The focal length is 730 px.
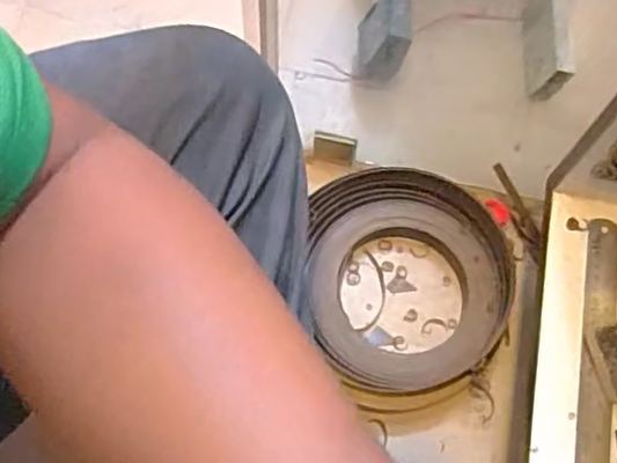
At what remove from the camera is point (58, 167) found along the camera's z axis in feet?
0.859

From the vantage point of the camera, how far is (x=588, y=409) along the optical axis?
0.568 m

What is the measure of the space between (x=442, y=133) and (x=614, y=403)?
373mm

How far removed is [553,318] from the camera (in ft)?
1.998

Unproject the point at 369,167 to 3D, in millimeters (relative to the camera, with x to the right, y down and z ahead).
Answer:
(67, -70, 789)

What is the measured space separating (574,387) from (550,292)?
0.272ft

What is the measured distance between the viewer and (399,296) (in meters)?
0.743

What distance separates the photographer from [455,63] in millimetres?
882

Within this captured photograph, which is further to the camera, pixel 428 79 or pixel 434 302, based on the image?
pixel 428 79

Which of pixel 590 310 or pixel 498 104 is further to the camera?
pixel 498 104

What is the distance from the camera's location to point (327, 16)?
2.998 ft

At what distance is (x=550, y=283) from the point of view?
0.620 metres

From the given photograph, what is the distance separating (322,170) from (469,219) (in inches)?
6.40

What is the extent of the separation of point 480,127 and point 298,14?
27.4 centimetres

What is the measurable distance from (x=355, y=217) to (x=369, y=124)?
135mm

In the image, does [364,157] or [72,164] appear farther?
[364,157]

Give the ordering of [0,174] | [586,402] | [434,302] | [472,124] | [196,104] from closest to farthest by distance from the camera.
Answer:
[0,174] < [196,104] < [586,402] < [434,302] < [472,124]

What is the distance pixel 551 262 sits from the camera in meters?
0.626

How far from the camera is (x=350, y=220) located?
29.34 inches

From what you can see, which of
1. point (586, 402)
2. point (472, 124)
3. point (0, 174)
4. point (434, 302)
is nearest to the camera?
point (0, 174)

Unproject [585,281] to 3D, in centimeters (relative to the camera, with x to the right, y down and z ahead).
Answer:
(23.5, 4.3, 61.2)

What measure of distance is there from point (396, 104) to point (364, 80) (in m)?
0.048

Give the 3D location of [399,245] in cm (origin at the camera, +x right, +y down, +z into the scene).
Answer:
(9.6, 1.5, 76.6)
